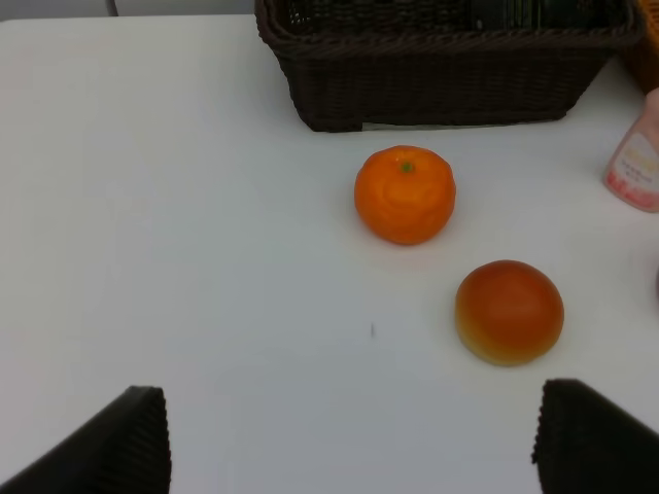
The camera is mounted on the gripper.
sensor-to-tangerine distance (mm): 412
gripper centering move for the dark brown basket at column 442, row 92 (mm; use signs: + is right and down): +79, -1
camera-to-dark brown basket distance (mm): 470
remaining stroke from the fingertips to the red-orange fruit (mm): 210
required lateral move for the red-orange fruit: right
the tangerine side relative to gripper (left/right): right
